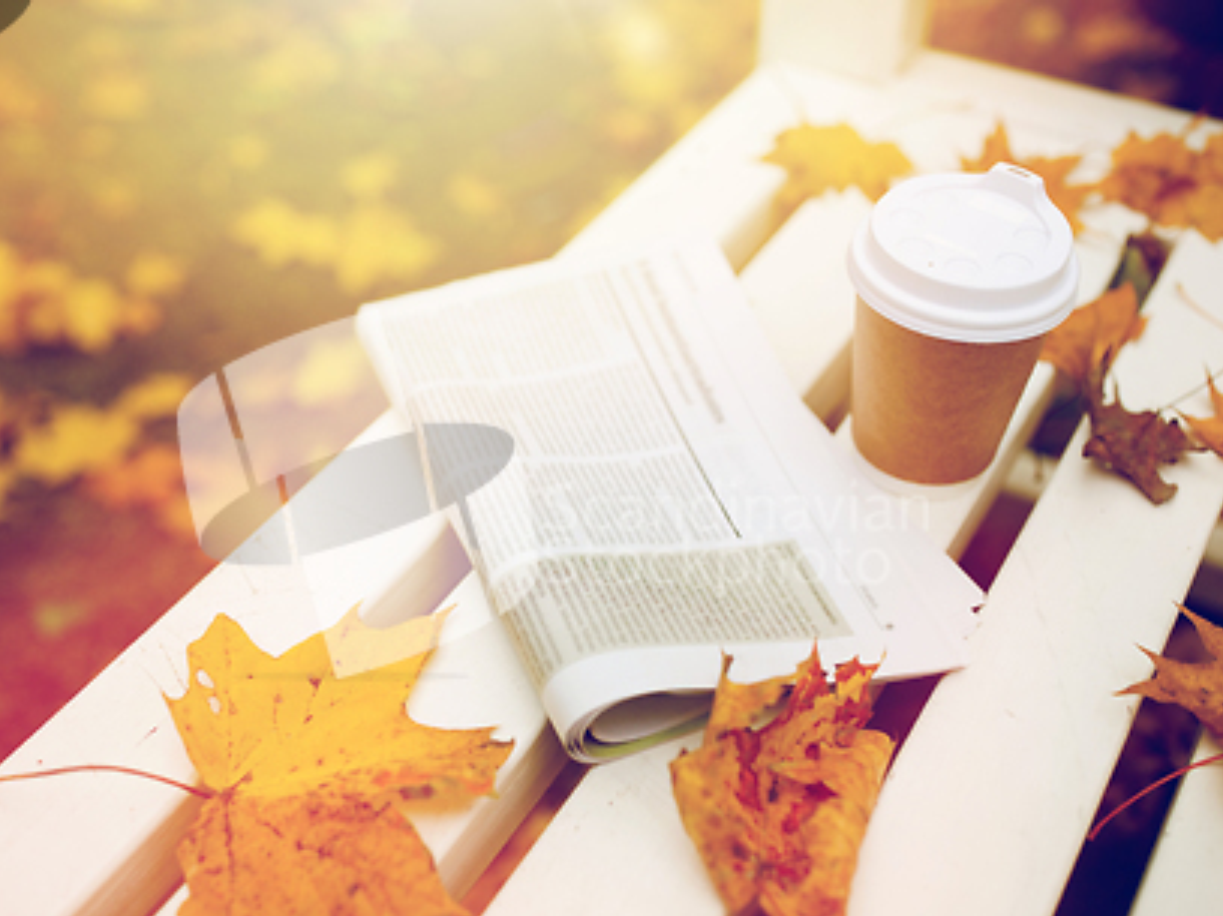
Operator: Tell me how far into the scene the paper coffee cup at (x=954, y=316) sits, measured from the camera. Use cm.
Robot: ~38.7 centimetres
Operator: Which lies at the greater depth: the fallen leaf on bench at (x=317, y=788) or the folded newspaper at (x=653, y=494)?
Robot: the folded newspaper
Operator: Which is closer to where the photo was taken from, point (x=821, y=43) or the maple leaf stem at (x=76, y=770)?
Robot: the maple leaf stem at (x=76, y=770)
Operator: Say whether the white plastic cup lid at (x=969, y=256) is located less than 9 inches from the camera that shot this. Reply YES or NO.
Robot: NO
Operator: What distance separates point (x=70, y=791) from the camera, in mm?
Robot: ~420 millimetres
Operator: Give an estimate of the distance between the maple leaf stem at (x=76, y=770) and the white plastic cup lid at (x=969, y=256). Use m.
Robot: ~0.391 metres
